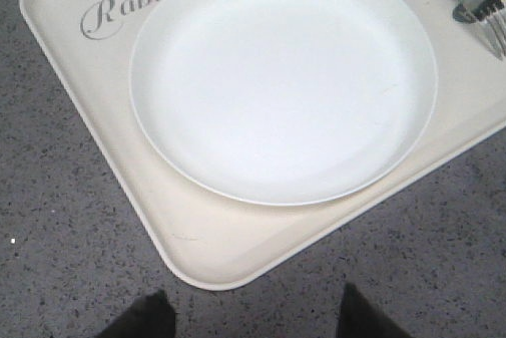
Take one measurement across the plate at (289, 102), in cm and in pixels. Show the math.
True span ~ 17.9 cm
Opposite edges: (132, 102), (434, 102)
Span in pixels = 434 - 132 = 302 px
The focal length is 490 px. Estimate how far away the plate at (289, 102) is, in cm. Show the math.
Distance from the camera = focal length * true span / span in pixels = 490 * 17.9 / 302 = 29.0 cm
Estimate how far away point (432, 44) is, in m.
0.33
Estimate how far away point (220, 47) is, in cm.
32.8
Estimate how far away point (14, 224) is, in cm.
28.4
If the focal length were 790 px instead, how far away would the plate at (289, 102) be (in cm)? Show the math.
Distance from the camera = focal length * true span / span in pixels = 790 * 17.9 / 302 = 46.8 cm
